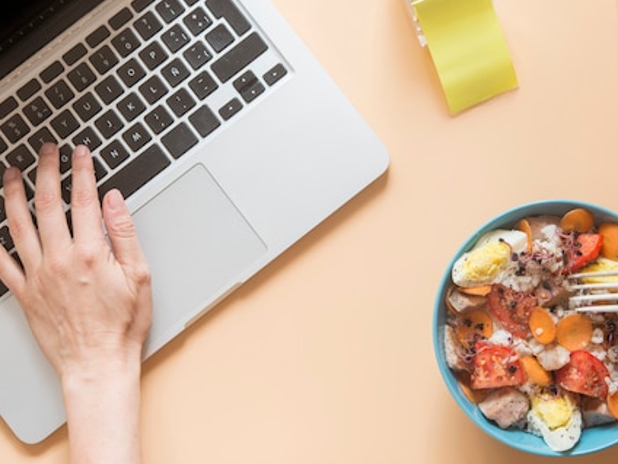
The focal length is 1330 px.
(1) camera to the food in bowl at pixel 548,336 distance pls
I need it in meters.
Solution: 0.906
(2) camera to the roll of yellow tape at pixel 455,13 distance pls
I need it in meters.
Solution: 0.947
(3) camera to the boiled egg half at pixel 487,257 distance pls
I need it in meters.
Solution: 0.892
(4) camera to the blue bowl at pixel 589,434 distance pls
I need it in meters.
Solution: 0.907
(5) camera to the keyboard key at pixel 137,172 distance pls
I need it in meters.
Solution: 0.938
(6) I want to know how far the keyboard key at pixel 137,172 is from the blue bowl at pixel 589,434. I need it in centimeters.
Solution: 36.1
